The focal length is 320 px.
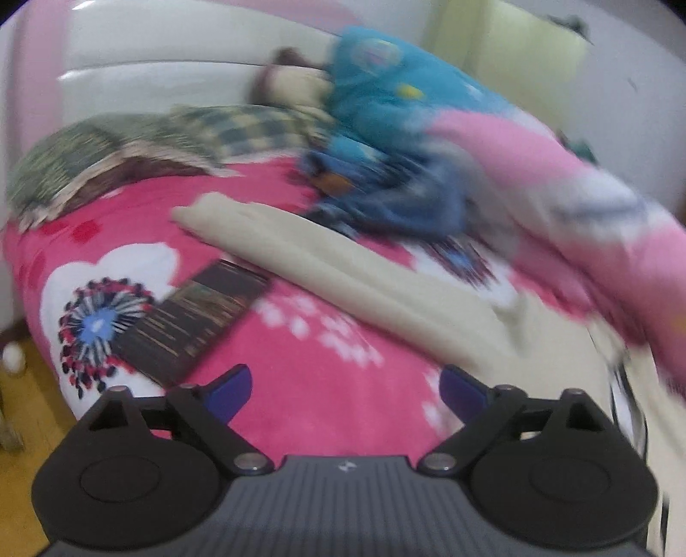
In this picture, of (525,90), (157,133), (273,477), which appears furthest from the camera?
(525,90)

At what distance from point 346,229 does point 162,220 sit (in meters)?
0.26

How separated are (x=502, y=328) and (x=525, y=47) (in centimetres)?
211.3

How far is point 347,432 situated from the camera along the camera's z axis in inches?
8.81

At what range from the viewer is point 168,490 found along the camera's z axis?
47 millimetres

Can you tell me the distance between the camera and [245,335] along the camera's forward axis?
27.5cm

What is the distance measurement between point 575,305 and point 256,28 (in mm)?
1095

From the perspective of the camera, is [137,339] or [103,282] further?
[103,282]

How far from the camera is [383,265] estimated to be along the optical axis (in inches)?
16.18

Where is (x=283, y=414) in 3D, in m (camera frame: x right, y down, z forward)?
(-0.046, 0.087, 0.221)

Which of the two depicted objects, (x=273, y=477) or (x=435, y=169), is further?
(x=435, y=169)

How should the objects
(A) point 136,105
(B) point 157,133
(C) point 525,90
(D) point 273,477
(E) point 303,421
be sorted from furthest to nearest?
1. (C) point 525,90
2. (A) point 136,105
3. (B) point 157,133
4. (E) point 303,421
5. (D) point 273,477

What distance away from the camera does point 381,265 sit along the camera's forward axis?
409 mm

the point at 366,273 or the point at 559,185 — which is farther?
the point at 559,185

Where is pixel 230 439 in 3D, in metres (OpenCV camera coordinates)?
(-0.027, 0.035, 0.068)

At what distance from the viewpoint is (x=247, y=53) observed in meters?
0.72

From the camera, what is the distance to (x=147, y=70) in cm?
51.0

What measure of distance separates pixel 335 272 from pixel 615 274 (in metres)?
0.50

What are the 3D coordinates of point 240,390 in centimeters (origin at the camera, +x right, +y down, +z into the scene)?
(-4.3, 3.9, 12.3)

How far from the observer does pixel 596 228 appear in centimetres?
41.6

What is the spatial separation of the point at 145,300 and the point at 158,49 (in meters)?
0.69

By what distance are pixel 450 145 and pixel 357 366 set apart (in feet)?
1.50

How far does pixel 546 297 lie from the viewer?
502 mm
